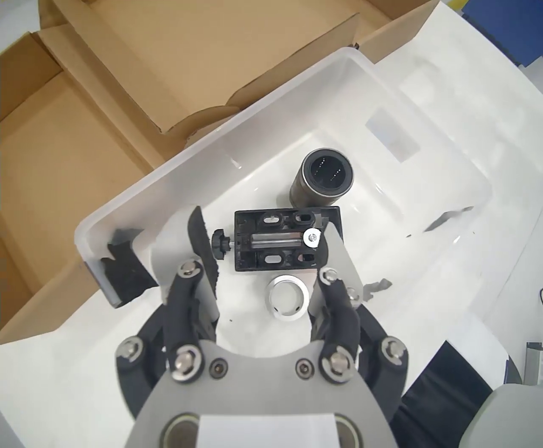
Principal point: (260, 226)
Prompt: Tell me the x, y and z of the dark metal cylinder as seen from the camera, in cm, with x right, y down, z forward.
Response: (6.1, -4.8, 19.8)

